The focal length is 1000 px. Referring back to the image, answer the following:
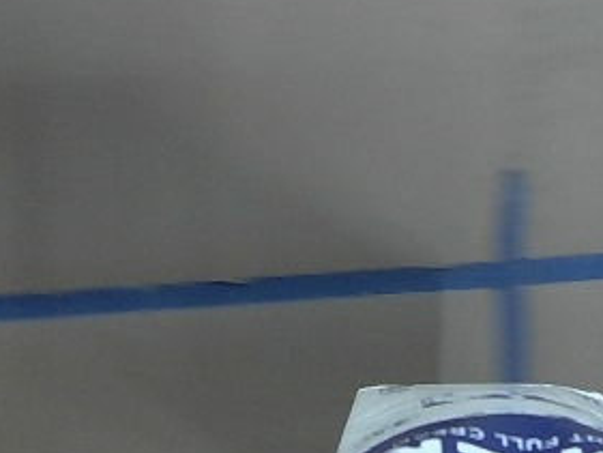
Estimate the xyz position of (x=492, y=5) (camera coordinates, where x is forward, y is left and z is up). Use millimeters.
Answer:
(356, -69, 81)

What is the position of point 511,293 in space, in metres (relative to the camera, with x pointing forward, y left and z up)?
(0.356, -0.076, -0.024)

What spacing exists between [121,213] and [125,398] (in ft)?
0.21

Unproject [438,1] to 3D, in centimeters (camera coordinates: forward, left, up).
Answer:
(35.7, -5.0, 8.2)

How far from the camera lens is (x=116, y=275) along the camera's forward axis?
1.209ft

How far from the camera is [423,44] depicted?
1.175ft

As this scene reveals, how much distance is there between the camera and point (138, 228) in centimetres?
36.8

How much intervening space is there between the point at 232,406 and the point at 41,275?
0.269 feet

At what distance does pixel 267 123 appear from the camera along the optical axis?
36.3 cm

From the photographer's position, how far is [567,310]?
35.5cm

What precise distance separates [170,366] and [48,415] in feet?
0.15

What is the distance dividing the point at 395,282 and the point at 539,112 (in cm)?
8.1

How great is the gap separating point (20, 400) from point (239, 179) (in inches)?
4.27

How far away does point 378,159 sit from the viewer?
1.181 feet

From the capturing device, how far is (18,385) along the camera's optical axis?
1.220ft

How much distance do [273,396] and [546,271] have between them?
0.351 feet

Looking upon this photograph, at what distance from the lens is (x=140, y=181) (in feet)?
1.21

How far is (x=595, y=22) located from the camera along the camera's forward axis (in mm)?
353
